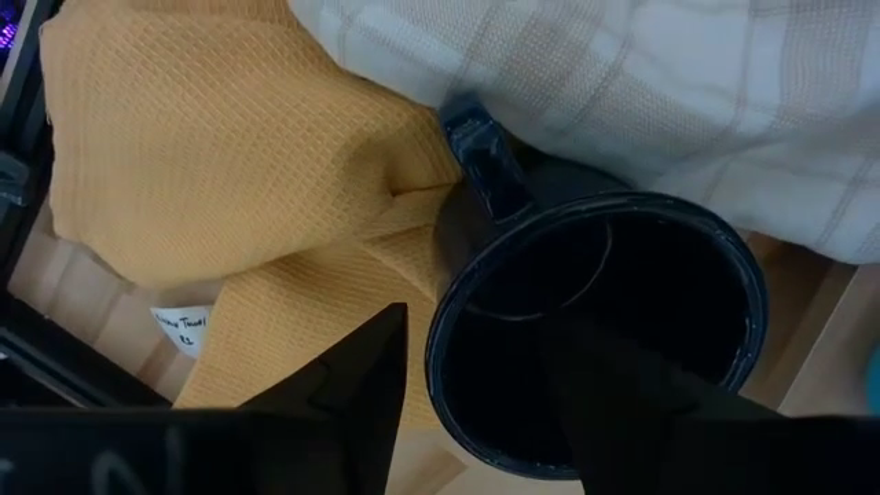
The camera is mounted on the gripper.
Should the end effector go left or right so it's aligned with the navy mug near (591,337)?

right

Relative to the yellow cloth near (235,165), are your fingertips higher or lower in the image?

lower

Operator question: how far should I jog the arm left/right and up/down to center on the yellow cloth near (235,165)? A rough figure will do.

left 90 millimeters; up 28 millimeters

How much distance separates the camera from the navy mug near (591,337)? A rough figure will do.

85 millimeters

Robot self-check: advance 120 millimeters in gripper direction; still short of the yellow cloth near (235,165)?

no

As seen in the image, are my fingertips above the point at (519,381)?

yes

